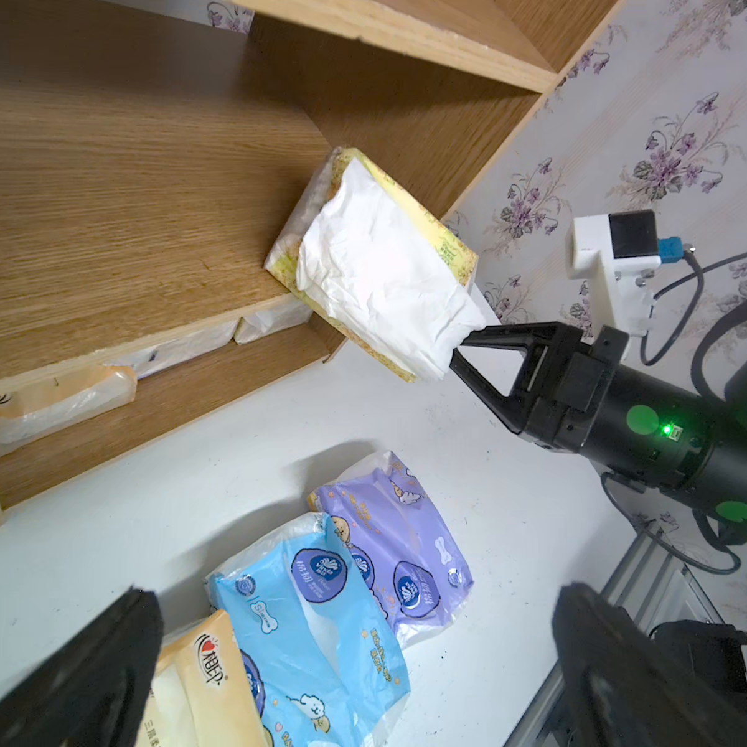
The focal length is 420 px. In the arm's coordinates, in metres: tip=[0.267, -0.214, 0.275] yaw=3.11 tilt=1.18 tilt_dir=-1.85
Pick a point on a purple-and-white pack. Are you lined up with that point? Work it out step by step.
Purple-and-white pack: pixel (407, 556)
Spot straight below the gripper: (173, 665)
Gap right in the image ≈ 0.171 m
Gap up in the image ≈ 0.078 m
Image right, in the arm's axes = (cos(yaw), sin(yaw)) = (cos(3.11), sin(3.11)) = (-1.000, 0.032)
Image up, in the arm's axes = (-sin(yaw), cos(yaw)) = (-0.032, -1.000)
Move = gap right · image right + gap up · image up = 0.171 · (-1.000, 0.032) + 0.078 · (-0.032, -1.000) = (-0.173, -0.073) m
New position = tip + move = (0.267, -0.214) + (-0.173, -0.073) = (0.094, -0.287) m
Length of the move = √((-0.173)² + (-0.073)²) = 0.188 m
Lined up (within 0.02 m)? 0.188 ≥ 0.02, so no
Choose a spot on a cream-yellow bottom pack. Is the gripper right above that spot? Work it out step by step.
Cream-yellow bottom pack: pixel (200, 711)
Spot straight below the gripper: (173, 665)
Gap right in the image ≈ 0.020 m
Gap up in the image ≈ -0.020 m
Image right, in the arm's axes = (cos(yaw), sin(yaw)) = (cos(3.11), sin(3.11)) = (-1.000, 0.032)
Image up, in the arm's axes = (-sin(yaw), cos(yaw)) = (-0.032, -1.000)
Move = gap right · image right + gap up · image up = 0.020 · (-1.000, 0.032) + (-0.020) · (-0.032, -1.000) = (-0.019, 0.021) m
New position = tip + move = (0.267, -0.214) + (-0.019, 0.021) = (0.248, -0.193) m
Length of the move = √((-0.019)² + 0.021²) = 0.028 m
Lined up (within 0.02 m)? 0.028 ≥ 0.02, so no
